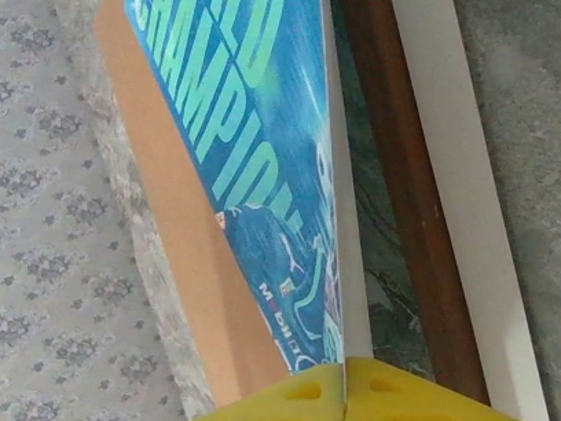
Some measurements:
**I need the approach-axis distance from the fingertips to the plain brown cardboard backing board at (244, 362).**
Something like 26.1 cm.

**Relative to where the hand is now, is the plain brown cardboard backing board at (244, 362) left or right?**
Left for the plain brown cardboard backing board at (244, 362).

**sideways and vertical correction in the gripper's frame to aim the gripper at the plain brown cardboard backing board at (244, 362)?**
The in-plane displacement from the gripper axis to the plain brown cardboard backing board at (244, 362) amounts to 7.7 cm to the left and 24.4 cm down.

